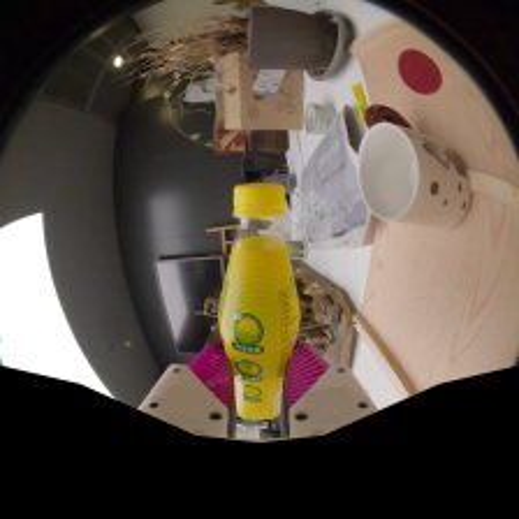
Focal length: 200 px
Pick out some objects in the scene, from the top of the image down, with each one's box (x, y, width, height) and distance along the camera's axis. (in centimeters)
1. cardboard box: [222, 53, 82, 77]; 52.7 cm
2. brown round object: [364, 104, 48, 26]; 14.0 cm
3. clear glass jar: [306, 104, 30, 30]; 35.2 cm

